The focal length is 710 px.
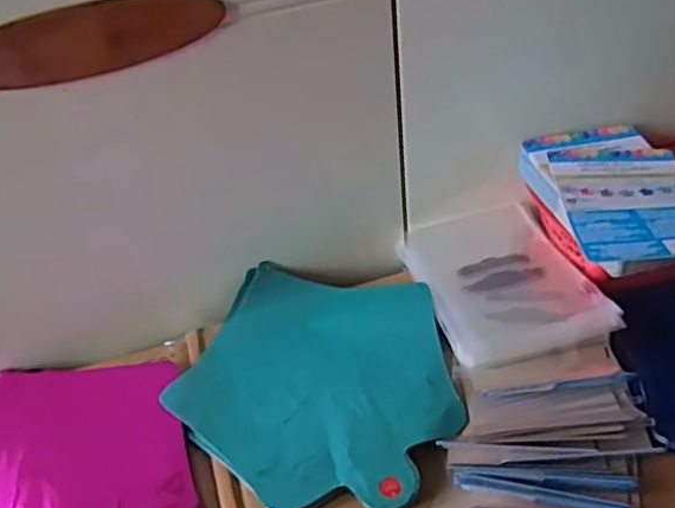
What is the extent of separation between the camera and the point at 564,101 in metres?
0.69

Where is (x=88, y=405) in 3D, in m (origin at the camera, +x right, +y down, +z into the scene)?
(-0.212, 0.129, 0.607)

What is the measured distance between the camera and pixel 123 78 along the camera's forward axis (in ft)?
2.29

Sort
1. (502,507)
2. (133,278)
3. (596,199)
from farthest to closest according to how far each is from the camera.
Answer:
(133,278) → (596,199) → (502,507)

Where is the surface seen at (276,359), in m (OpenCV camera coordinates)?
(-0.053, 0.092, 0.616)

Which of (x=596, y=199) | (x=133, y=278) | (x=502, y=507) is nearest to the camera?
(x=502, y=507)

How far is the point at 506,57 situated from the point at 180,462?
465mm

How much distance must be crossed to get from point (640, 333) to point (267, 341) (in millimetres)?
321

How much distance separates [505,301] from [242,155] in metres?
0.30

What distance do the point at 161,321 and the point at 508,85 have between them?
40.4 cm

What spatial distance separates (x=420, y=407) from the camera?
0.54m

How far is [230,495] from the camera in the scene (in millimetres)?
527

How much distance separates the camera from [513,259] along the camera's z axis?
66.5 centimetres

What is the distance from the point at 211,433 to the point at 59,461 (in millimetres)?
119

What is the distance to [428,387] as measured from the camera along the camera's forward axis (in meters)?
0.56

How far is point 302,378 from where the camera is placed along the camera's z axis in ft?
1.95

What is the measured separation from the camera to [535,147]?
675 millimetres

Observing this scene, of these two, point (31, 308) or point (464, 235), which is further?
point (464, 235)

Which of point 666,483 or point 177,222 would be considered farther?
point 177,222

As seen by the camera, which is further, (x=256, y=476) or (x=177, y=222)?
(x=177, y=222)

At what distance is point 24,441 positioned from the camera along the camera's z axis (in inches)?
23.06

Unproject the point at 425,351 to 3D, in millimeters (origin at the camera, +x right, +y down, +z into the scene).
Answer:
(74, 81, 587)

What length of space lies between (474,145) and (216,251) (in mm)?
277
